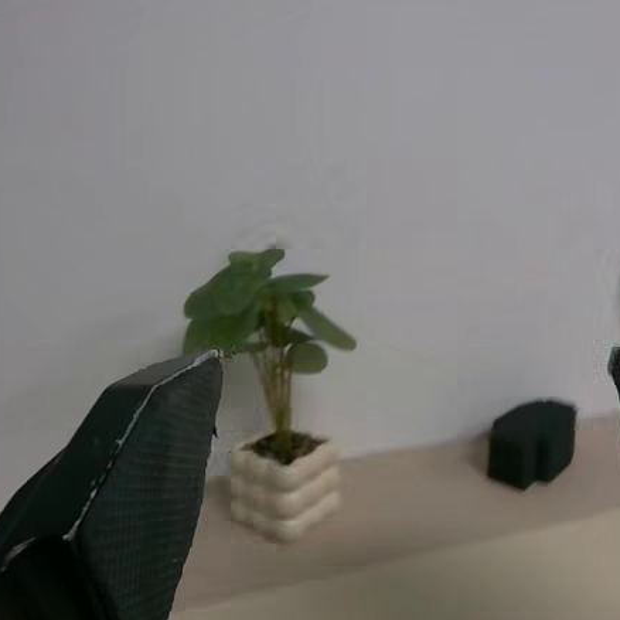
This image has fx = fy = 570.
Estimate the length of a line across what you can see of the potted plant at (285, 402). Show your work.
Actual size ≈ 27.5 cm
Opposite edges: (242, 252), (320, 520)
Apparent size = √((320 − 242)² + (520 − 252)²) = 279 px
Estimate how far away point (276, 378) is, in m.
0.562
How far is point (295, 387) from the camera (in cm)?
67.3
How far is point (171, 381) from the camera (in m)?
0.080
